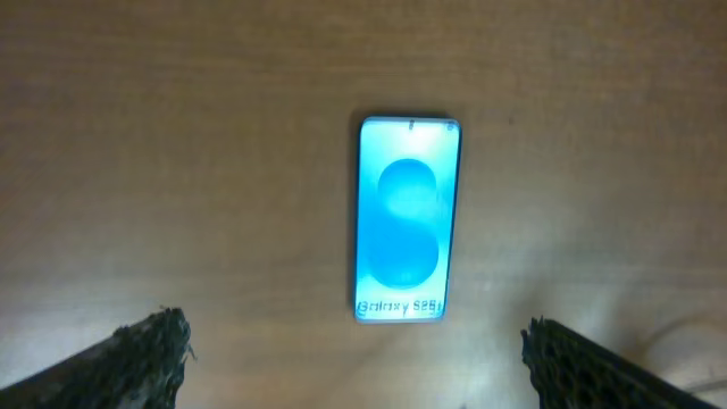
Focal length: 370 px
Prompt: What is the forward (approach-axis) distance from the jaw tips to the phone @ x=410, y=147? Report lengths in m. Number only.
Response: 0.187

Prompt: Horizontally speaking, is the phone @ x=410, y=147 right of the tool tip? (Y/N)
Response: Y.

